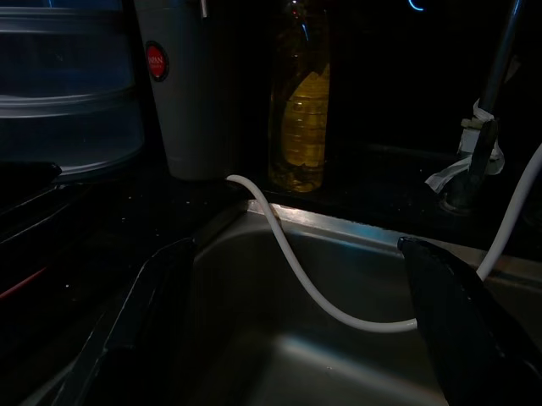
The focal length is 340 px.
Is distance camera to point <318, 325> smaller than 80 cm?
=> yes
How much is the distance from point <292, 231> to point <307, 221>? Reply in plain English.
=> The distance is about 2.3 cm.
Say the depth of point <307, 221>. Reply in plain English.
=> About 43.4 cm.
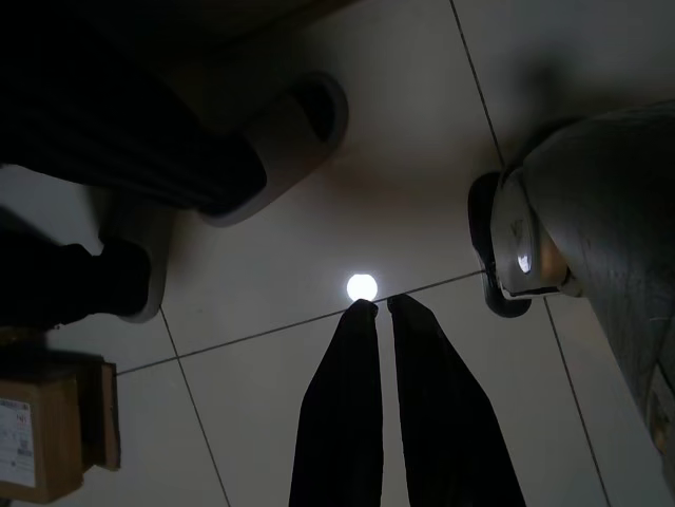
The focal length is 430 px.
Is distance camera to point <160, 311> smaller than 30 cm?
=> no
How much is the distance from point <611, 299> to point <228, 315>? Reply in plain English.
=> The distance is about 60.5 cm.
Say the depth of point <467, 261>. Reply in plain English.
=> About 59.1 cm.
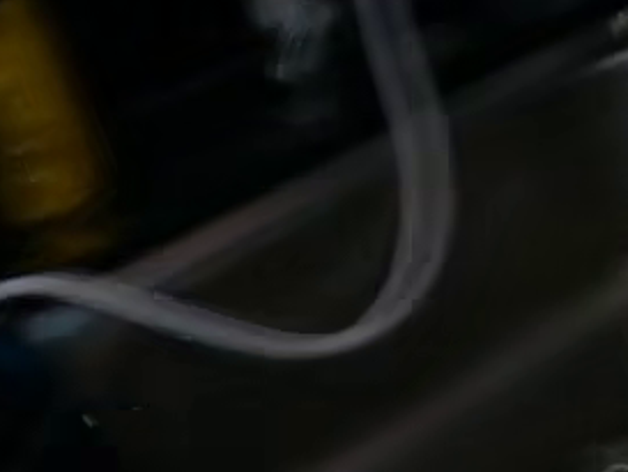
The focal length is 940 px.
Is distance camera to point <106, 132> smaller than 90 cm?
=> yes
How much is the distance from point <106, 132> to point <14, 12>? Reply in plain English.
=> The distance is about 11.2 cm.
Say the depth of point <564, 56>. Reply in plain English.
=> About 71.6 cm.
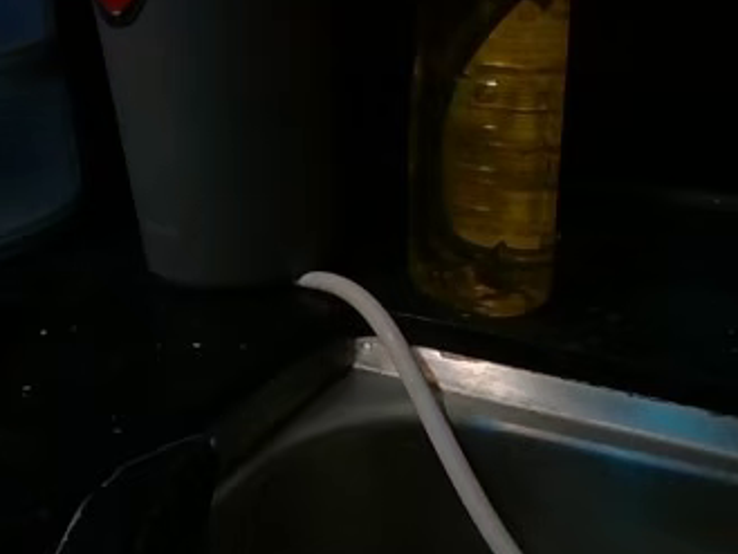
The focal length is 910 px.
Is distance camera to point <422, 357> smaller than 20 cm?
=> no
How much is the distance from point <312, 149> to point <474, 310>? Reply in plain English.
=> The distance is about 11.9 cm.
Say the depth of point <474, 310>. Reply in plain English.
=> About 46.9 cm.
